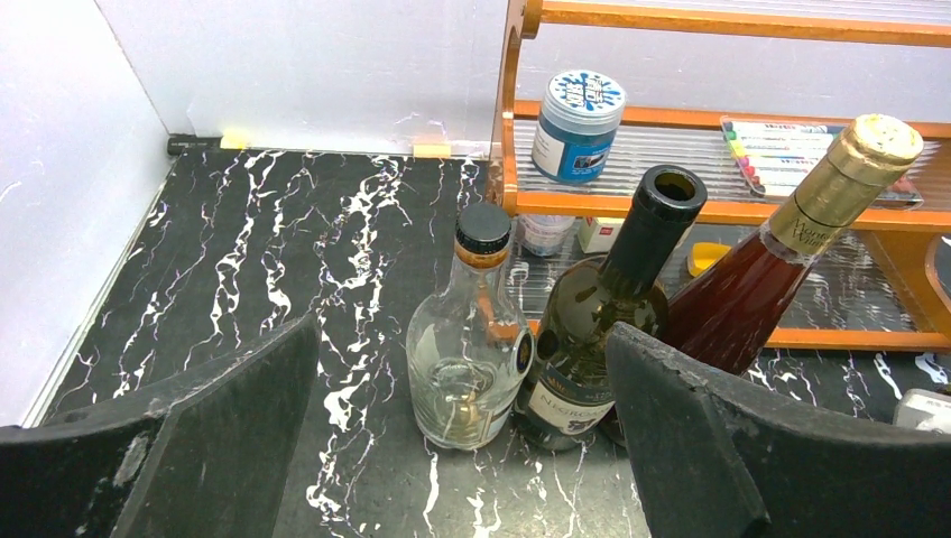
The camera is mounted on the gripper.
<question>After a 90-degree counterclockwise rotation of the image, is the dark wine bottle at (728, 307) positioned below or above the blue-lidded jar at (582, 103)?</question>
<answer>Above</answer>
<question>In an unaltered print of this photo, which half, left or right, should you tell a friend to check for the dark wine bottle at (728, 307)?</question>
<answer>Right</answer>
<question>If the blue-lidded jar at (582, 103) were reflected across the gripper in the camera view, which side of the gripper would it end up on, left or right?</question>
<answer>Left</answer>
